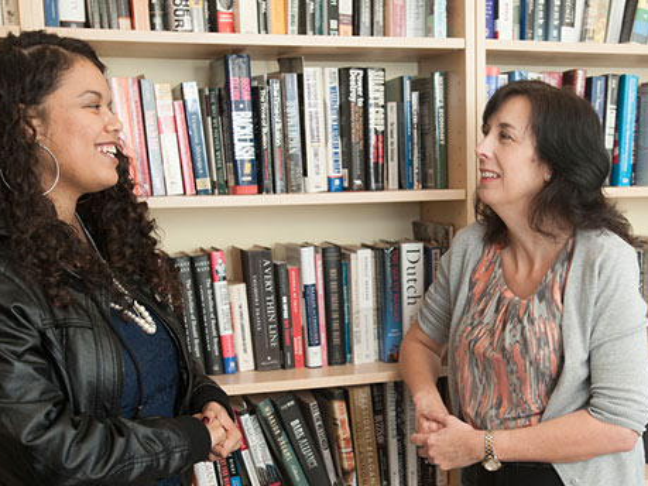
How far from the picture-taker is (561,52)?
6.16ft

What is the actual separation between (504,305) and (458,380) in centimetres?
21

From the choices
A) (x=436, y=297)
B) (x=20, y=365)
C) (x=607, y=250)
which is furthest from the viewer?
(x=436, y=297)

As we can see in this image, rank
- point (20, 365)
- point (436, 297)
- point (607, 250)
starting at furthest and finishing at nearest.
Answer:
point (436, 297) → point (607, 250) → point (20, 365)

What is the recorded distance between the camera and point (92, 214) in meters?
1.53

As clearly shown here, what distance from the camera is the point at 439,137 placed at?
185 cm

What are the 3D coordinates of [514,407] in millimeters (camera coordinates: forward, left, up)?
(1516, -355, -306)

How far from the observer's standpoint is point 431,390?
5.50 ft

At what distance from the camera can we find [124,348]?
1.29 m

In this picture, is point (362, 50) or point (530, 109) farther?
point (362, 50)

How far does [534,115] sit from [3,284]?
96 cm

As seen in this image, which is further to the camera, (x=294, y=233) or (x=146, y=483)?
(x=294, y=233)

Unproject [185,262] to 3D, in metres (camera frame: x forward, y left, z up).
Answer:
(1.75, 0.30, -0.04)

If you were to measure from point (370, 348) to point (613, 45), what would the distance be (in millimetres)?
892

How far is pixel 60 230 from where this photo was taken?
4.17ft

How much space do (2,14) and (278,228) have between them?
780 mm

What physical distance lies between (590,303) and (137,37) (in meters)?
1.01

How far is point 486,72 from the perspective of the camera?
1826mm

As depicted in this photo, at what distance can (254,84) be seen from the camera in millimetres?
1756

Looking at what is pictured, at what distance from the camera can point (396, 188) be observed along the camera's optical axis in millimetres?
1863

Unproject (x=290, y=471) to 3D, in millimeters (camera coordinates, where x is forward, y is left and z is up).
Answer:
(1824, 75, -509)

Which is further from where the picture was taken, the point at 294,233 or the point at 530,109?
the point at 294,233

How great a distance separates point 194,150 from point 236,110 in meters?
0.12
